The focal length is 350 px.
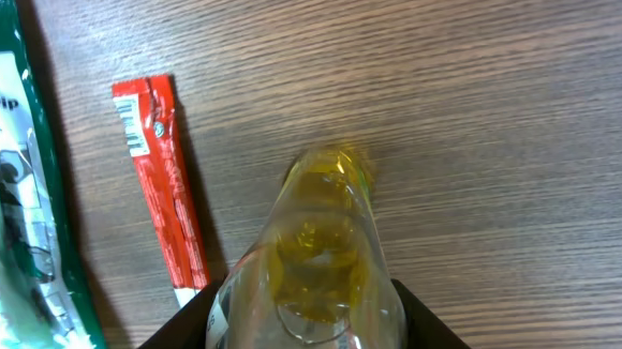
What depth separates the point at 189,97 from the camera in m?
0.184

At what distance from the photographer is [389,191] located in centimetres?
18.7

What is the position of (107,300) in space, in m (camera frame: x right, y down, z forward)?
(-0.139, 0.086, 0.235)

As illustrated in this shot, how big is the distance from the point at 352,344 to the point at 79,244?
222mm

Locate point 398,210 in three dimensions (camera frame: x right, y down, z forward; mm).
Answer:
(47, 19, 189)

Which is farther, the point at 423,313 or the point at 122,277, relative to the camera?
the point at 122,277

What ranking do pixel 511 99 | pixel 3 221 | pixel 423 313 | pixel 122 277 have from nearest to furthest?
1. pixel 423 313
2. pixel 511 99
3. pixel 3 221
4. pixel 122 277

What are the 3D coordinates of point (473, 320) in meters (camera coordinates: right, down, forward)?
(0.095, 0.086, 0.205)

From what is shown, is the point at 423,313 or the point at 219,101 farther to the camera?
the point at 219,101

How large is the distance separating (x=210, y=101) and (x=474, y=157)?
139 mm

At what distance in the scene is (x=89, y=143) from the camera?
200 mm

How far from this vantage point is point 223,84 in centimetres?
18.0

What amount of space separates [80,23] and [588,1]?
24.4 centimetres

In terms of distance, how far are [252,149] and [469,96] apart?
11.3 cm

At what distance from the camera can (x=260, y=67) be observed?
175 mm

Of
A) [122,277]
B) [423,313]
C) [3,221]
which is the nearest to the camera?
[423,313]

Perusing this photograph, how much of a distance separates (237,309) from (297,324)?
0.046 feet

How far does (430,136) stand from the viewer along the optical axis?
175 millimetres

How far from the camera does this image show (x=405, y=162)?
181 mm

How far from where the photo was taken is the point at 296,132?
183 mm

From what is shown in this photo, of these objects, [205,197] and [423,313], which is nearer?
[423,313]

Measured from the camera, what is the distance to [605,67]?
15.6 cm

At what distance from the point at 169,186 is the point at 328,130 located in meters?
0.092
